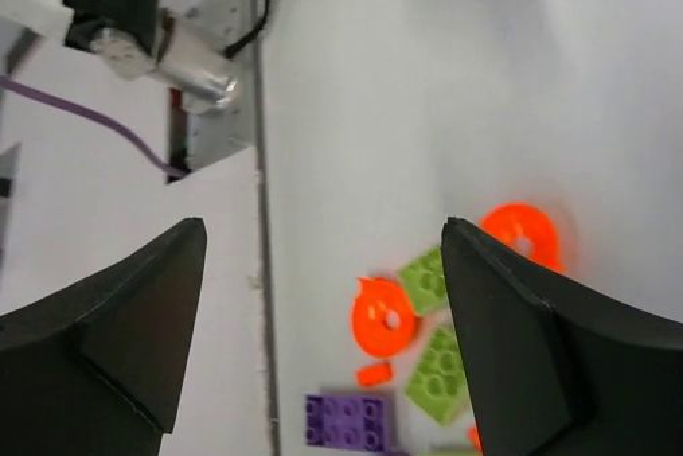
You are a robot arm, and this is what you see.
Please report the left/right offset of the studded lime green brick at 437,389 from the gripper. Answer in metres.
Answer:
0.064 m to the right, roughly.
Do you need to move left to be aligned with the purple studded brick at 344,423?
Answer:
no
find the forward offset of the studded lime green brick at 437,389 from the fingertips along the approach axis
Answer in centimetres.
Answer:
Around 1.5 cm to go.
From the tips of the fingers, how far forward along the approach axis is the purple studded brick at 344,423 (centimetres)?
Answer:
0.9 cm ahead.
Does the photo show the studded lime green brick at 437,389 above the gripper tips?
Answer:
No.
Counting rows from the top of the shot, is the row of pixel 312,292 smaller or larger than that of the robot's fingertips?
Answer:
The row number is larger for pixel 312,292.
